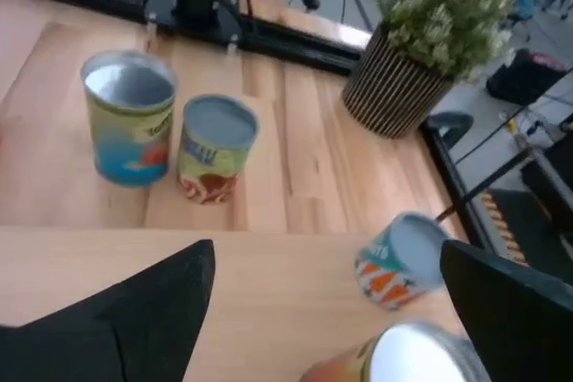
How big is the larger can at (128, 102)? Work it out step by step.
Actual size ≈ 11.3 cm
Edges: (128, 51), (128, 185)
Size in the image = 185 − 51 = 134 px
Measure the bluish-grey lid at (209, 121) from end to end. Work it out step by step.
Actual size ≈ 6.3 cm
Edges: (184, 121), (257, 121)
Size in the image = 257 − 184 = 73 px
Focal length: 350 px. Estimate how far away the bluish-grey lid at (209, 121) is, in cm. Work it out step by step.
Distance from the camera = focal length × actual size ÷ size in the image = 350 × 6.3 ÷ 73 = 30.2 cm
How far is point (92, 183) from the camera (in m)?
0.304
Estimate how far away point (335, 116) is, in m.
0.495
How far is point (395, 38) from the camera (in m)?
0.405
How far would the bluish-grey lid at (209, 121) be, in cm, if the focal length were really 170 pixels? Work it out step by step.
Distance from the camera = focal length × actual size ÷ size in the image = 170 × 6.3 ÷ 73 = 14.7 cm
